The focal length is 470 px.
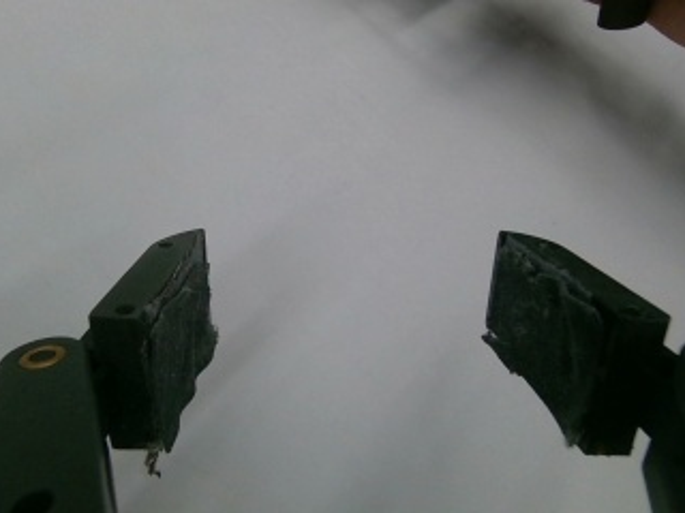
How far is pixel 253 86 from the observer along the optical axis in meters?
0.203

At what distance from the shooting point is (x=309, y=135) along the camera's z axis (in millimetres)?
201

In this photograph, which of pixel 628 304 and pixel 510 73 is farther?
pixel 510 73

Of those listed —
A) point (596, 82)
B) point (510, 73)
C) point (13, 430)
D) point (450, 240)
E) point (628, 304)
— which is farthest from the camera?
point (596, 82)

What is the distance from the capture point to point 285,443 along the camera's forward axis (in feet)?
0.457

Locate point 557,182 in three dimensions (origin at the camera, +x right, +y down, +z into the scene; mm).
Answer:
(111, -38, 250)

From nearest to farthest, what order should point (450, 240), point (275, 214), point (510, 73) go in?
point (275, 214)
point (450, 240)
point (510, 73)

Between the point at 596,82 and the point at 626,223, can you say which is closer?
the point at 626,223

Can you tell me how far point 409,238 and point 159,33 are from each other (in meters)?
0.141

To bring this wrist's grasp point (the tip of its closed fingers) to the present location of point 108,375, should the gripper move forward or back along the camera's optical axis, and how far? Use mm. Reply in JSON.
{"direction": "back", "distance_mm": 44}

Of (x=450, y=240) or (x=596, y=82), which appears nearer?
(x=450, y=240)

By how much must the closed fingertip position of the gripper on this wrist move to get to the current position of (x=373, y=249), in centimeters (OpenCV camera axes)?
(1.1, -0.5, 7.4)

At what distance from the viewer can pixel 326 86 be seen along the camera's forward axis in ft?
0.721

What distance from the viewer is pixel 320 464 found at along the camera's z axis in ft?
0.460

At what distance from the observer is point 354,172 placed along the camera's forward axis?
201mm

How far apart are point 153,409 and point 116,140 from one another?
5.05 inches

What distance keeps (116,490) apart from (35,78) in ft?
0.485

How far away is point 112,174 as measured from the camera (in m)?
0.158

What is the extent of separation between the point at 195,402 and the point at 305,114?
0.131 metres

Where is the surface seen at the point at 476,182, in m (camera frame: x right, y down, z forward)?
(0.063, -0.035, 0.227)

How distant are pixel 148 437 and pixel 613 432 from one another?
0.076m

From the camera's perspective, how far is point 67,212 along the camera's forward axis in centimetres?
14.6

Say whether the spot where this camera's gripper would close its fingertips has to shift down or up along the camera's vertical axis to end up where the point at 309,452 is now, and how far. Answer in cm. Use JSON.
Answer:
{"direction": "down", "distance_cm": 5.8}

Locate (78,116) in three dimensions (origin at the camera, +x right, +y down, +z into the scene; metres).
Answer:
(-0.097, -0.052, 0.163)

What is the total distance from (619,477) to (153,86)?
0.767ft

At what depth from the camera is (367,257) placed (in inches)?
7.19

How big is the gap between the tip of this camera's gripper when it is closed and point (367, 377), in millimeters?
62
